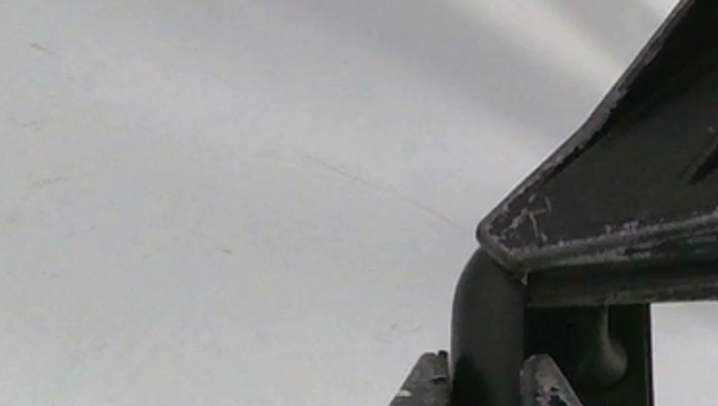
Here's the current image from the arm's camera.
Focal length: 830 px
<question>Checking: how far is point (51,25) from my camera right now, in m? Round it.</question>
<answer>~0.43 m</answer>
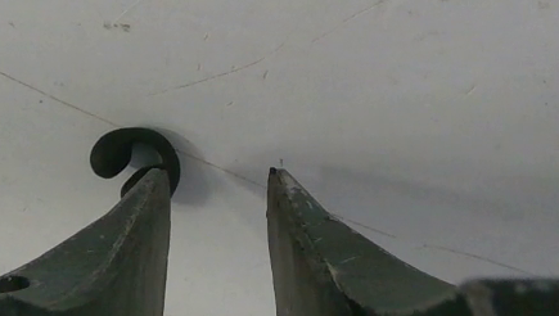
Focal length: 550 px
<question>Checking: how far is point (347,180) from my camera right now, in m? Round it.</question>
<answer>~0.16 m</answer>
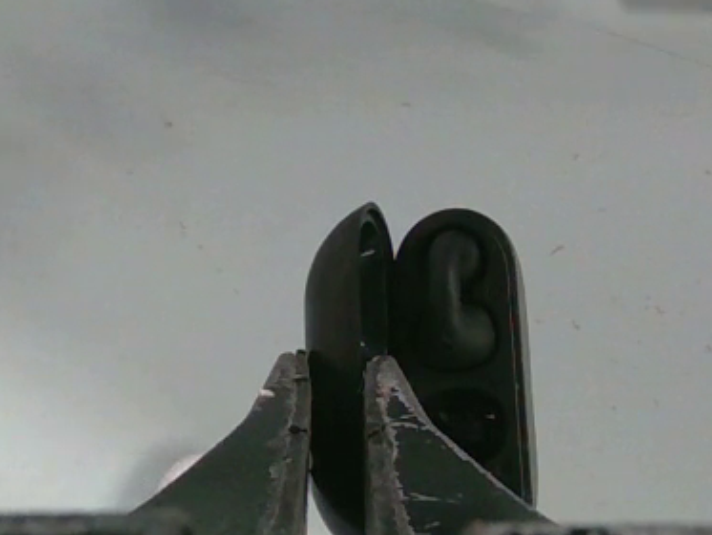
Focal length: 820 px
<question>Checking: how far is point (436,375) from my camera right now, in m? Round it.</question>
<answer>~0.15 m</answer>
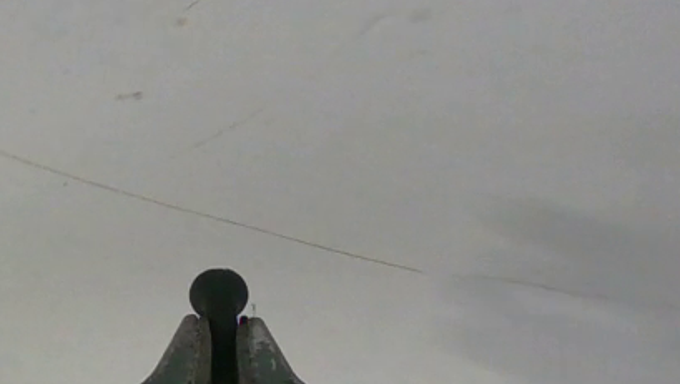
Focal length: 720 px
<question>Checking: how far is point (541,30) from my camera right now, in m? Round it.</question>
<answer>~0.20 m</answer>
